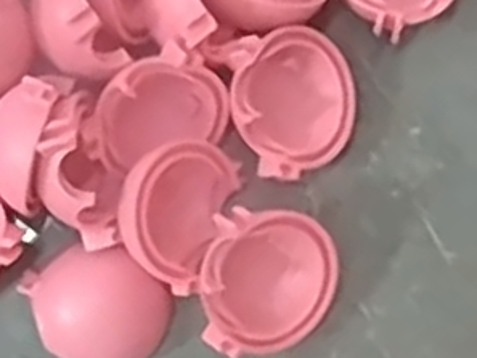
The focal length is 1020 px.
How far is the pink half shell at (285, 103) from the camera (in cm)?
22.2
